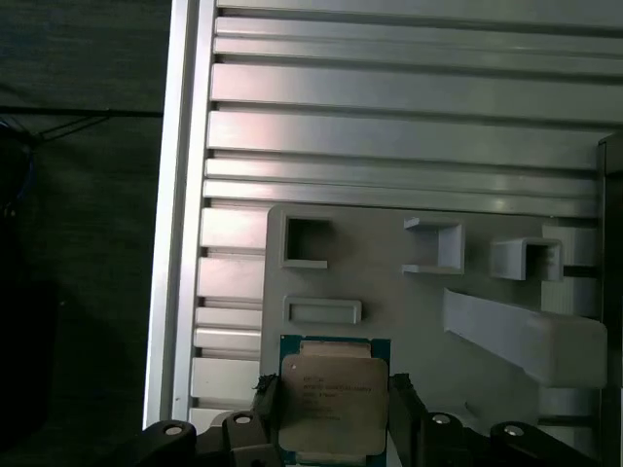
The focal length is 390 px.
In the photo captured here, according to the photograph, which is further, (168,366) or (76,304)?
(76,304)

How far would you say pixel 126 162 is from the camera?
116.4 cm

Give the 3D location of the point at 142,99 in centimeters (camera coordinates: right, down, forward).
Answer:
(-51.4, -42.5, 118.2)

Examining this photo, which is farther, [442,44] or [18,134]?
[18,134]

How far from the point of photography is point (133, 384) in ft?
3.688

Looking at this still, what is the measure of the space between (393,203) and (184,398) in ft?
0.744

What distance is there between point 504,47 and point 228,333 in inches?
12.76

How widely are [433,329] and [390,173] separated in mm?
127

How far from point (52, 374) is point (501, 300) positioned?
1.280 m

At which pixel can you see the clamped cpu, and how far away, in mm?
[333,390], 151 mm

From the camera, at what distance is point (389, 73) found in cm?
31.5

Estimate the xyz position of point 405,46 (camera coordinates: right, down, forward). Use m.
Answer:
(0.079, -0.157, 0.315)

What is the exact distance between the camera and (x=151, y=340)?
0.306 m

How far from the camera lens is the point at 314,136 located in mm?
313

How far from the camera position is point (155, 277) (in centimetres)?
30.8

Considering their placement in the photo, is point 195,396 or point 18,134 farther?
point 18,134

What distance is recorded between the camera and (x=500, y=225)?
0.304 meters

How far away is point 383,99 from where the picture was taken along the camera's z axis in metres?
0.314

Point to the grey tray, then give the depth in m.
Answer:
[389,293], 0.300 m
